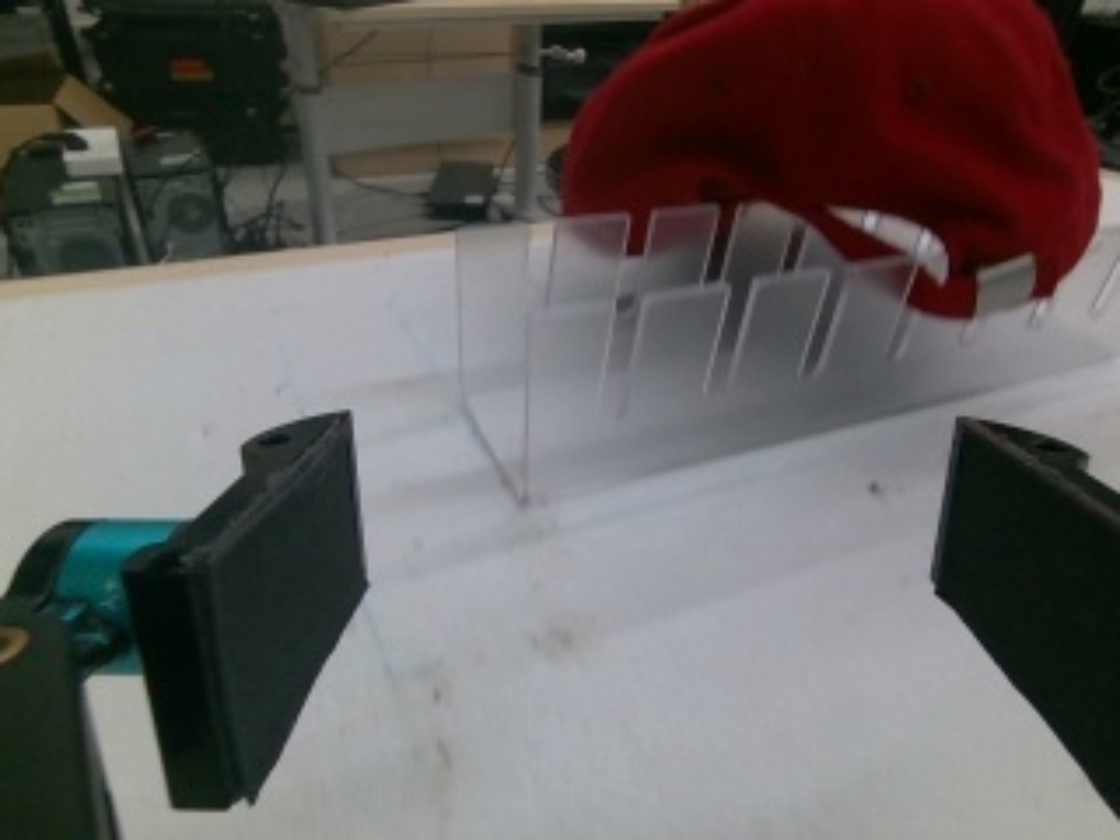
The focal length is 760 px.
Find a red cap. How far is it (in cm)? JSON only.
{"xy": [890, 106], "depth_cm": 24.2}
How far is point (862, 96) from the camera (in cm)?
24.2
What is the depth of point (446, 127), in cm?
190.0
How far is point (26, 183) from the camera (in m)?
1.297
